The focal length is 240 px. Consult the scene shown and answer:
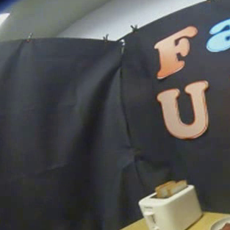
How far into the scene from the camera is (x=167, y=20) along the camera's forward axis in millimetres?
1124

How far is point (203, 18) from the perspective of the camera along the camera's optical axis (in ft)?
3.081

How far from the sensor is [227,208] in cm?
80.1

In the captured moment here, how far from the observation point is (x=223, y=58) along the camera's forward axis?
839 millimetres

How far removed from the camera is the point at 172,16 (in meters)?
1.103

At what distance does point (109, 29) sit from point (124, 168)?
3.509 ft

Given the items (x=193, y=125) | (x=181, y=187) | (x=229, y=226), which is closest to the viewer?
(x=229, y=226)

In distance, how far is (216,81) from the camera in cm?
86.2

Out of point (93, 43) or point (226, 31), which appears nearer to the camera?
point (226, 31)

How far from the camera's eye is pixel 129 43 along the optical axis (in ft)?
4.495

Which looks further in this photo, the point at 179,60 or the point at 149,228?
the point at 179,60

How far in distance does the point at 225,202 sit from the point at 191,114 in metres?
0.439

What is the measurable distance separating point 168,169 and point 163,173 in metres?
0.047

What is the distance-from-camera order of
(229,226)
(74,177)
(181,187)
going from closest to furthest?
(229,226) → (181,187) → (74,177)

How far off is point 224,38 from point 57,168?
973mm

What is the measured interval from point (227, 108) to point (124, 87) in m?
0.679

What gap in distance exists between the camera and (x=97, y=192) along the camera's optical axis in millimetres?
1217

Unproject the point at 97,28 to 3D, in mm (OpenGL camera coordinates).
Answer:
(-230, 741, -1756)

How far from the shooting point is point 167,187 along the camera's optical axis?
2.426ft

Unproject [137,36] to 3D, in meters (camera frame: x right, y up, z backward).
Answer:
(0.071, 0.498, -1.314)

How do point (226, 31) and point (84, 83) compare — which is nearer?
point (226, 31)

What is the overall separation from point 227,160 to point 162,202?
12.98 inches

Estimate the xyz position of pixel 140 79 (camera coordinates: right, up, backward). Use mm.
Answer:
(120, 203, -1253)
